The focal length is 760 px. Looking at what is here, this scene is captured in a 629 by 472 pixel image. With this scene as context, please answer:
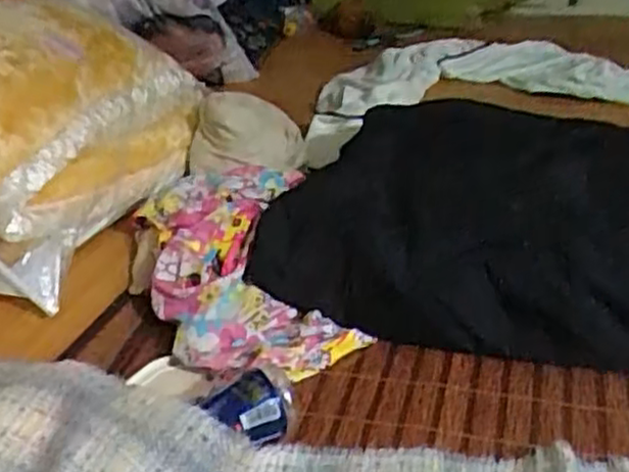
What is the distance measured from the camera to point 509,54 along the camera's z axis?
1351 mm

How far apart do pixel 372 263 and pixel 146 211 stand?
27.9 cm

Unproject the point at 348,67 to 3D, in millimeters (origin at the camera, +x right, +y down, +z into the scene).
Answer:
(63, -310, 1391)

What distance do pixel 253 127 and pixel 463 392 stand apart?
45.5 cm

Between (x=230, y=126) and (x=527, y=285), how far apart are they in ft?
1.498

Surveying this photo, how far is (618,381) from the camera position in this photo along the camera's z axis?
2.330 ft

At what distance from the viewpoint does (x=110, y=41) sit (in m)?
1.054

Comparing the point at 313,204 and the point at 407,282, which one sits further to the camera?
the point at 313,204

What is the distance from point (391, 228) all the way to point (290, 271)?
0.390 ft

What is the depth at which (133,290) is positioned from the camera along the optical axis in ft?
2.879

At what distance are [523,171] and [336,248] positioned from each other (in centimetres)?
21.7

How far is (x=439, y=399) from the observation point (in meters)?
0.708

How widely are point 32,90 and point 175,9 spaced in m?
0.339

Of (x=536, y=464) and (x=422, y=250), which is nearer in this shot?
(x=536, y=464)

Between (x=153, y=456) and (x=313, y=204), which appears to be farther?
(x=313, y=204)

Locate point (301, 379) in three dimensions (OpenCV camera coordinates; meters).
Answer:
(-0.013, 0.144, 0.758)

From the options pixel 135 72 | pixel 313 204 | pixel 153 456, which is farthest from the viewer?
pixel 135 72

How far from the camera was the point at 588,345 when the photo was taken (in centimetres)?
74.1

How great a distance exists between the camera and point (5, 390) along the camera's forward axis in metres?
0.644

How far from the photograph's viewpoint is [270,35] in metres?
1.604

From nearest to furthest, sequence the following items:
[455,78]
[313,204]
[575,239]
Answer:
[575,239] < [313,204] < [455,78]

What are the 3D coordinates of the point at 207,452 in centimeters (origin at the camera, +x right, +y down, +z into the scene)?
(-8.7, 17.6, 62.2)

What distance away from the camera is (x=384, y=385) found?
0.731m
